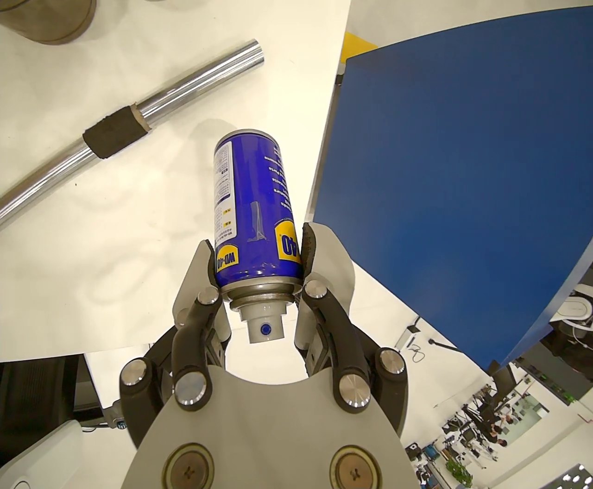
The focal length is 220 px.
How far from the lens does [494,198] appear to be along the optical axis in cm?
35.5

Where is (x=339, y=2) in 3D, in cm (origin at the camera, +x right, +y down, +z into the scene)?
(4.2, -18.2, 15.4)

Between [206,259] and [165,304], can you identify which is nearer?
[206,259]

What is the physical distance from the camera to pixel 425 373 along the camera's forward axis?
270.2cm

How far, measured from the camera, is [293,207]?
0.22 meters

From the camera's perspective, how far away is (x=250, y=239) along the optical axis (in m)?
0.10

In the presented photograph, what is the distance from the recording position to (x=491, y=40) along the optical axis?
0.33 metres

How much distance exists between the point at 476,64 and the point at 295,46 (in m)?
0.44

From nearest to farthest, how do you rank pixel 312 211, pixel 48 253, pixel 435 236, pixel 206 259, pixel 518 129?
pixel 206 259 → pixel 48 253 → pixel 518 129 → pixel 435 236 → pixel 312 211

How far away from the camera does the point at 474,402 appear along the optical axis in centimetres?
435.9

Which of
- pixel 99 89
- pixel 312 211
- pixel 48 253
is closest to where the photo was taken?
pixel 99 89

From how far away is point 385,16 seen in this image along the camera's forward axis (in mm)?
842

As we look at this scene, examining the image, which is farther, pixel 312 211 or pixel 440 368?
pixel 440 368

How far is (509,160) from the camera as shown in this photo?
32.9cm

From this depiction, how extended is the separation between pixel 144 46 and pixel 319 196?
0.88m

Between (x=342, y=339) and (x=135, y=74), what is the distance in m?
0.19

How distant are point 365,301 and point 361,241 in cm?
100.4

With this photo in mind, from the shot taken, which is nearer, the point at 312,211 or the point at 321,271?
the point at 321,271

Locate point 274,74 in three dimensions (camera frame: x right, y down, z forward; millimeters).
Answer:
(-8, -125, 162)

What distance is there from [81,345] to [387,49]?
89.2cm

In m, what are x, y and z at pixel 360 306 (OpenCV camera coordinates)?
(0.533, 0.468, 1.577)

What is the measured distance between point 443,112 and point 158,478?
0.61m

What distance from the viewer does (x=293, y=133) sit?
0.19 metres
